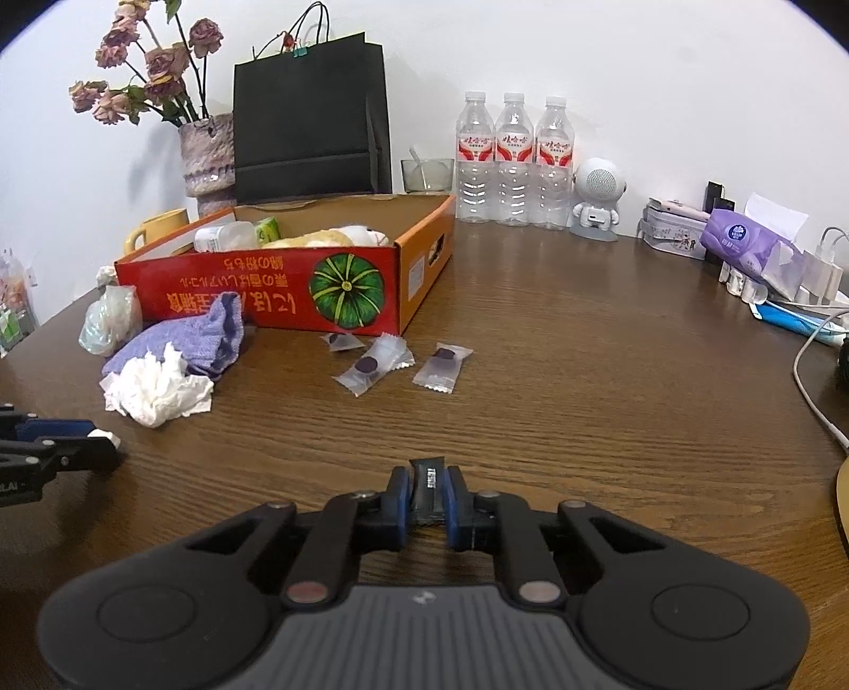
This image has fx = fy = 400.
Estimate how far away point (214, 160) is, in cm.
55.0
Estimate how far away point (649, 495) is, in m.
0.17
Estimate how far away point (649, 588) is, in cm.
5.1
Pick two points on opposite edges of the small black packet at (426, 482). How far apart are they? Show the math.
Real size ≈ 2.6 cm
Edge pixels: (426, 458), (426, 525)
Size in pixels = 525 - 458 = 67 px
